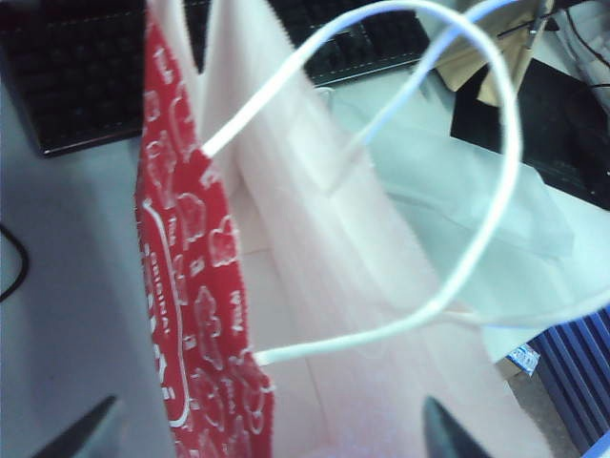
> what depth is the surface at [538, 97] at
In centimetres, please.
Looking through the camera, the surface at [538, 97] is about 61.5 centimetres away.
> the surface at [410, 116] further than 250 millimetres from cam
yep
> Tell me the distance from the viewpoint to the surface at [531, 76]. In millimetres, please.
The surface at [531, 76] lies at roughly 624 millimetres from the camera.
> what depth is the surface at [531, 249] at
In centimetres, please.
The range from the camera to the surface at [531, 249] is 51.9 centimetres.
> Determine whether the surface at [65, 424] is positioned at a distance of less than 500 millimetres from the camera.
yep
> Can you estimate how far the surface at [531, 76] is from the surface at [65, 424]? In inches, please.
The surface at [65, 424] and the surface at [531, 76] sit about 27.0 inches from each other.
